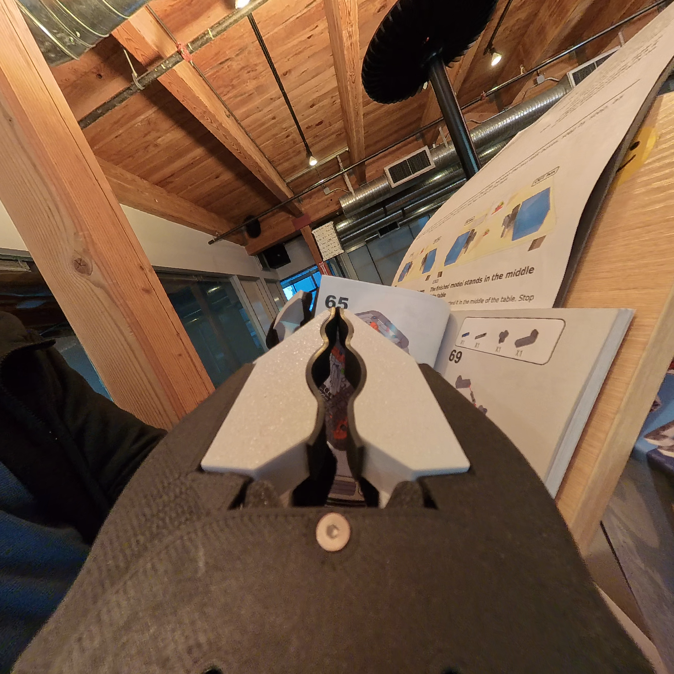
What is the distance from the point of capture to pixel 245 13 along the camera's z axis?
1536 mm

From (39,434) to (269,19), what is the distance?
122.53 inches

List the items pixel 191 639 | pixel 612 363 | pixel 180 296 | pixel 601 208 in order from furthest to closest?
pixel 180 296
pixel 601 208
pixel 612 363
pixel 191 639

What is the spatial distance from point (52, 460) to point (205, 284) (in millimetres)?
3985

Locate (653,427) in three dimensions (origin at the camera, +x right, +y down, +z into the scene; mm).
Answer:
(96, 27, 86)

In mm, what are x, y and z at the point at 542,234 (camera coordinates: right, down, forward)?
(96, -48, 132)

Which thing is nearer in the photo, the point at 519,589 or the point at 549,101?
the point at 519,589

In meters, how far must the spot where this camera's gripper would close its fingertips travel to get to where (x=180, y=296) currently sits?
3.627

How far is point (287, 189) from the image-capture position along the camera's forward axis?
4.397 meters

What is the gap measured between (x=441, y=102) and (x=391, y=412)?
1.103m

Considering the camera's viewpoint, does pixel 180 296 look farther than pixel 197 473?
Yes

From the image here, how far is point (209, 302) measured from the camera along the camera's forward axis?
149.05 inches

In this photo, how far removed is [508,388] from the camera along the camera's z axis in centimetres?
11.8

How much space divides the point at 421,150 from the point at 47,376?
16.559 ft

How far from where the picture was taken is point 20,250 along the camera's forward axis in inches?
67.88

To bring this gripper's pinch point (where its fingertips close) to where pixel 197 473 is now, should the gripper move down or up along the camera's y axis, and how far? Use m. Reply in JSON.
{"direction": "down", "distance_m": 0.045}

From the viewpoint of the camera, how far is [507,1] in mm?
2820

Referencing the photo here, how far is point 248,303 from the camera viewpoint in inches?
183.13

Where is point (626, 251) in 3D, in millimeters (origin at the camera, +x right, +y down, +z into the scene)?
(99, -29, 97)

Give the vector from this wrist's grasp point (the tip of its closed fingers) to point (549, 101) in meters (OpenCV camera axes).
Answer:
(3.013, -3.322, 3.856)

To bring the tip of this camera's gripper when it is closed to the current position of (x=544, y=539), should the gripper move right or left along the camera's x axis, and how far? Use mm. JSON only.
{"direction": "right", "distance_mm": 38}

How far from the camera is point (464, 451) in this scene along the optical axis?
6.8 centimetres

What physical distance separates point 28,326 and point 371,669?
3501mm

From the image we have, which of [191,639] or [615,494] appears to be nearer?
[191,639]

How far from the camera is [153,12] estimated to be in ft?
5.888

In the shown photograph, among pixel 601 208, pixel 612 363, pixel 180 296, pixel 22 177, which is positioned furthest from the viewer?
pixel 180 296

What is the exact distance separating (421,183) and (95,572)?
586.6cm
